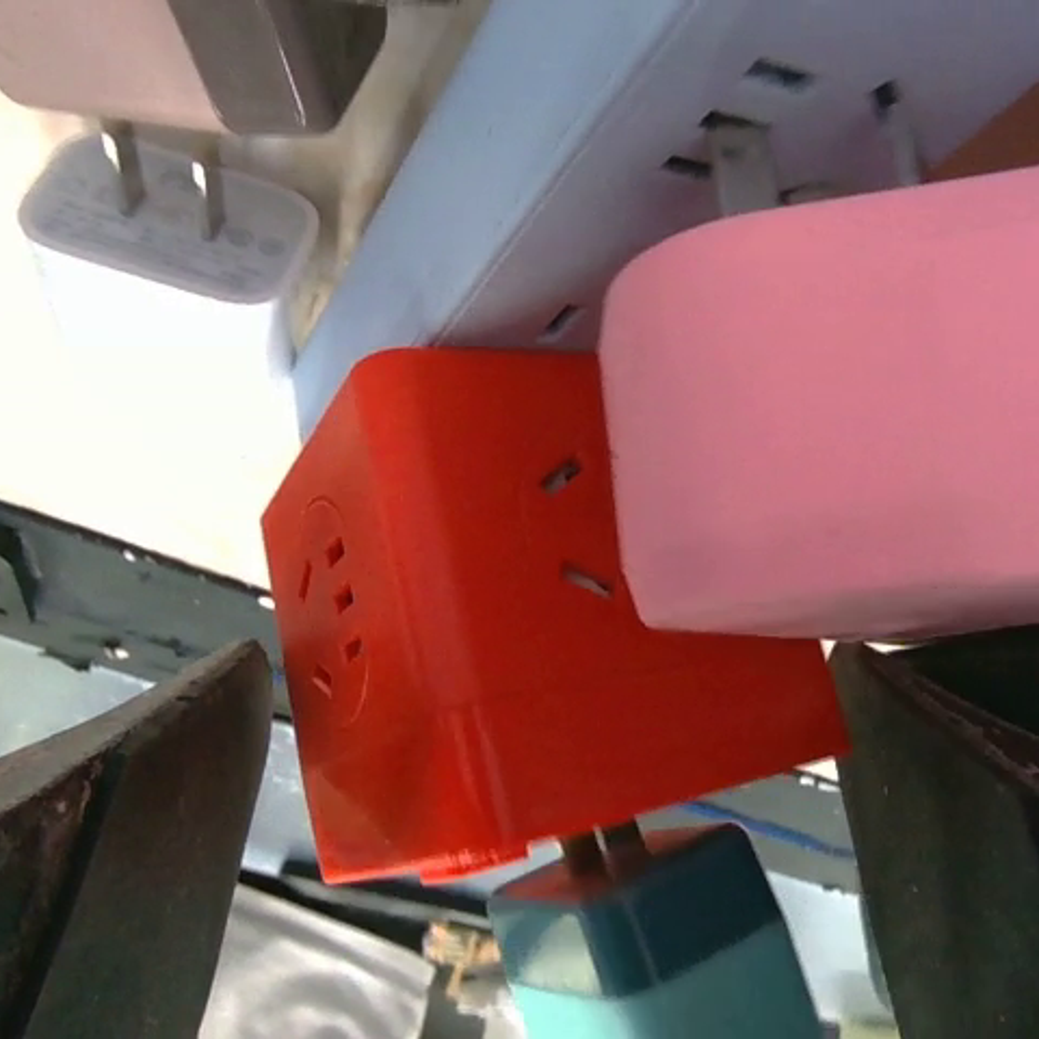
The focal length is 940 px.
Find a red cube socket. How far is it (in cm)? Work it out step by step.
Pixel: (516, 719)
Edges: (443, 349), (592, 827)
Span in pixels = √((592 − 443)² + (827 − 349)²) = 501 px
Physical span ≈ 5.7 cm
Depth = focal length × physical span / span in pixels = 940 × 5.7 / 501 = 10.7 cm
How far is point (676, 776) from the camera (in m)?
0.108
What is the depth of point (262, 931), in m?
0.972
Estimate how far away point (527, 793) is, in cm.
9.9
